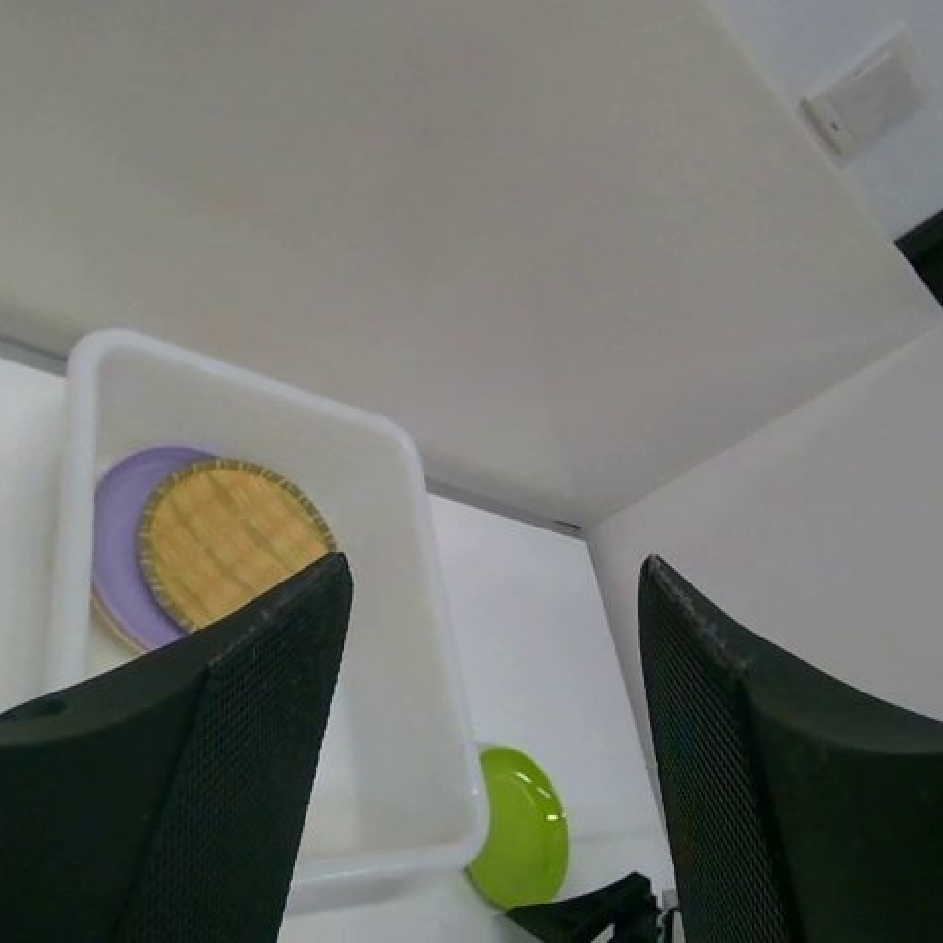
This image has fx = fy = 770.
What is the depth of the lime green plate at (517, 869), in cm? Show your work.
Physical size ≈ 13.8 cm
Edges: (513, 905), (529, 759)
Size in pixels = √((529 − 513)² + (905 − 759)²) = 147 px
Depth = focal length × physical size / size in pixels = 770 × 13.8 / 147 = 72.3 cm
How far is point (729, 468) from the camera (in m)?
1.034
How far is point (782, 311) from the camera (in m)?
0.821
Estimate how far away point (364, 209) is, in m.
0.603
